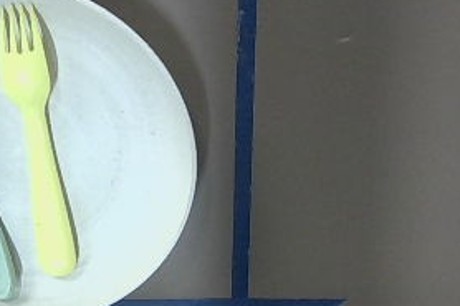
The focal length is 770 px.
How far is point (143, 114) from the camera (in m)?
0.415
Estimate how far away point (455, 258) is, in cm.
45.2
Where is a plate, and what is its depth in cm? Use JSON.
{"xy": [123, 133], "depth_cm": 42.2}
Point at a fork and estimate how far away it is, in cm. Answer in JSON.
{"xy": [20, 55], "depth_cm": 39.4}
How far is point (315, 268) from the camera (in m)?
0.458
